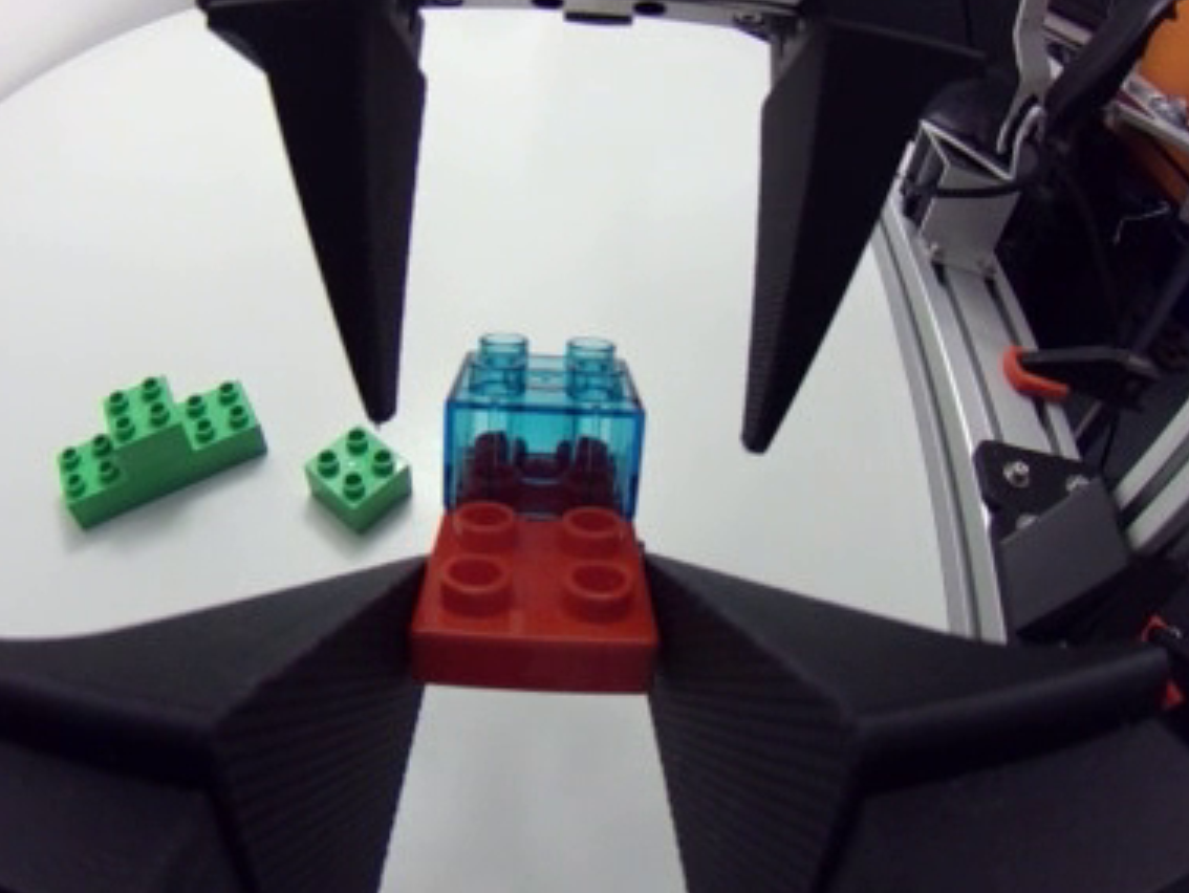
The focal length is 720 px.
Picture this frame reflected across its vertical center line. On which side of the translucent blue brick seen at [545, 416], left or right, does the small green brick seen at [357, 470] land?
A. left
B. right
B.
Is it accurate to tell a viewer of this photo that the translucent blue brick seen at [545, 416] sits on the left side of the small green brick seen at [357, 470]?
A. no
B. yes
A.
